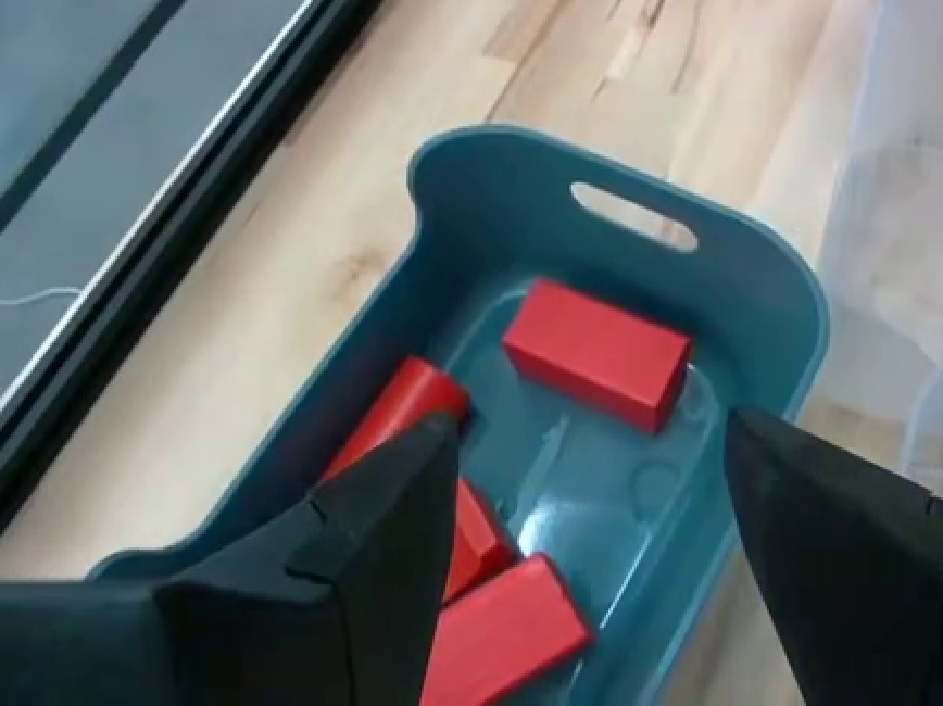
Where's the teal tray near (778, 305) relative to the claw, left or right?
From what I can see, right.
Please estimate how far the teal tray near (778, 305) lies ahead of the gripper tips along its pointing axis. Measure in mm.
The teal tray near (778, 305): 103 mm.
